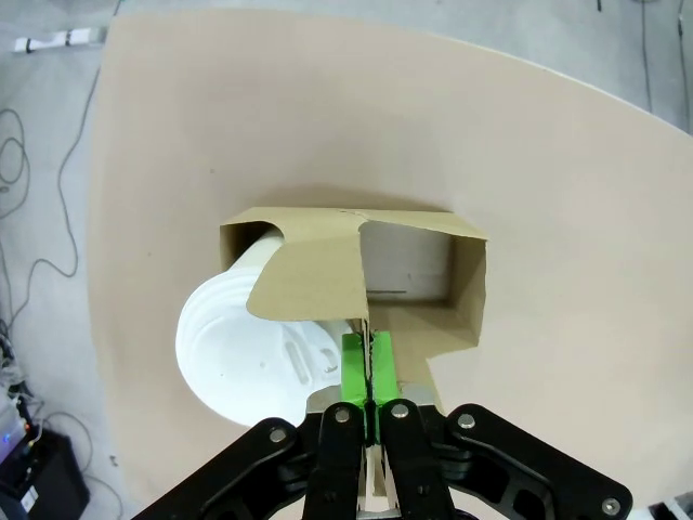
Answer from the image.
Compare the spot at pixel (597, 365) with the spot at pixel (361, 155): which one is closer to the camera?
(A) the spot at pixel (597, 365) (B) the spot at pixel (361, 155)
B
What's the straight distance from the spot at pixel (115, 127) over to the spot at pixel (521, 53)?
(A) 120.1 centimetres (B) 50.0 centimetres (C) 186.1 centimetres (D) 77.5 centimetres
A
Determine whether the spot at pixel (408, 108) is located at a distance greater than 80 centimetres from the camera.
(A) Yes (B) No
B
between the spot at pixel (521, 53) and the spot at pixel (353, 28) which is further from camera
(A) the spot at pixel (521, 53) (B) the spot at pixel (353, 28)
A
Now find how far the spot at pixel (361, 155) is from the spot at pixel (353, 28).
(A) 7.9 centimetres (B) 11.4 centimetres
B
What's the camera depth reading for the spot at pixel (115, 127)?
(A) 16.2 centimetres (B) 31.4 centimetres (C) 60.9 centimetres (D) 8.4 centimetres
B
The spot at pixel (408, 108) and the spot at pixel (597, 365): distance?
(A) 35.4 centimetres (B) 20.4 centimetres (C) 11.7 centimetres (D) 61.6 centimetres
A
